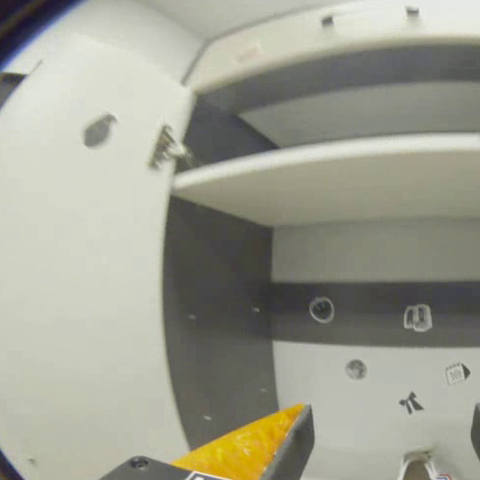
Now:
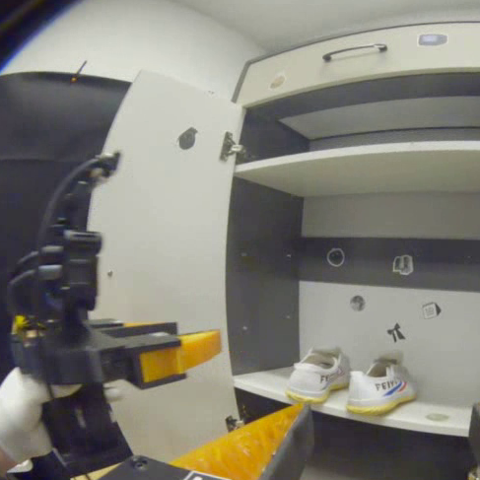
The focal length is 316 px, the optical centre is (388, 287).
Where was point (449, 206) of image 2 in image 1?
[476, 236]
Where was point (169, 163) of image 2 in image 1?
[67, 166]
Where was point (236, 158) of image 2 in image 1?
[175, 165]
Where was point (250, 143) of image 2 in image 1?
[197, 146]
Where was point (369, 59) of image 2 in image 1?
[390, 23]
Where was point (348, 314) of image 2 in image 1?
[344, 384]
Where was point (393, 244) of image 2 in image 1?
[402, 291]
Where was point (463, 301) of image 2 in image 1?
out of view
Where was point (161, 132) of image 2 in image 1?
[56, 121]
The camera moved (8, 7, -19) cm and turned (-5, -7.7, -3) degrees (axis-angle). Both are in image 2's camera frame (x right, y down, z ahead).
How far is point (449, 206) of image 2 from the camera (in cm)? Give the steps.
Match in image 1: (476, 236)
Lens distortion: too large to triangulate
Depth ≈ 64.5 cm
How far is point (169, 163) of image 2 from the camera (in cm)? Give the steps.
Match in image 1: (67, 166)
Lens distortion: too large to triangulate
Depth ≈ 35.6 cm
